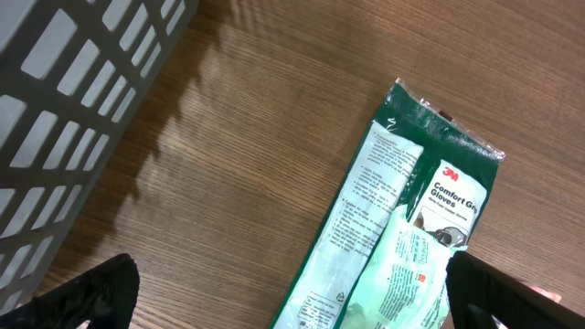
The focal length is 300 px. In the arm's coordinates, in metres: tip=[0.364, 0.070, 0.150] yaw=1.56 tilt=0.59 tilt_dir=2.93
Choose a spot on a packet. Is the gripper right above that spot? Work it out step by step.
Packet: pixel (403, 173)
Going straight down, the gripper lands at: (266, 227)
Error right in the image: about 0.119 m
Error up in the image: about 0.048 m
Image right, in the arm's axes = (cos(yaw), sin(yaw)) = (cos(1.56), sin(1.56)) = (0.011, 1.000)
Image up, in the arm's axes = (-sin(yaw), cos(yaw)) = (-1.000, 0.011)
Move = error right * image right + error up * image up = 0.119 * (0.011, 1.000) + 0.048 * (-1.000, 0.011) = (-0.047, 0.120) m
Goal = tip + move = (0.364, 0.070) + (-0.047, 0.120) = (0.317, 0.190) m
Distance to move = sqrt((-0.047)^2 + 0.120^2) = 0.129 m
Lined up (within 0.02 m)? 0.129 >= 0.02, so no
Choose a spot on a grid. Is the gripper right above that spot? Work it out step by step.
Grid: pixel (86, 48)
Going straight down, the gripper lands at: (266, 227)
Error right in the image: about -0.090 m
Error up in the image: about 0.090 m
Image right, in the arm's axes = (cos(yaw), sin(yaw)) = (cos(1.56), sin(1.56)) = (0.011, 1.000)
Image up, in the arm's axes = (-sin(yaw), cos(yaw)) = (-1.000, 0.011)
Move = error right * image right + error up * image up = -0.090 * (0.011, 1.000) + 0.090 * (-1.000, 0.011) = (-0.091, -0.089) m
Goal = tip + move = (0.364, 0.070) + (-0.091, -0.089) = (0.273, -0.019) m
Distance to move = sqrt((-0.091)^2 + (-0.089)^2) = 0.127 m
Lined up (within 0.02 m)? 0.127 >= 0.02, so no
